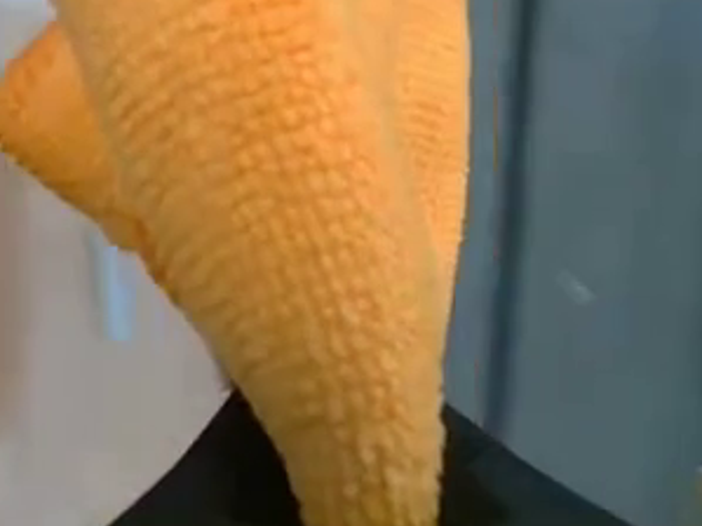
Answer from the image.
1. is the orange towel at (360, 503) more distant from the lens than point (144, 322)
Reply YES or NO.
NO
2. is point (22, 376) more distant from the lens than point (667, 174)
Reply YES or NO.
NO
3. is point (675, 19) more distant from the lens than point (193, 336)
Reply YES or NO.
YES
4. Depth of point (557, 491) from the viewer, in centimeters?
roughly 7.0 centimetres
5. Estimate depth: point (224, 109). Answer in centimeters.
roughly 7.3 centimetres
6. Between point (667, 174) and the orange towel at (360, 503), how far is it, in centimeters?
roughly 250.5 centimetres
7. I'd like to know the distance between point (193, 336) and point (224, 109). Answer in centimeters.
roughly 19.3 centimetres
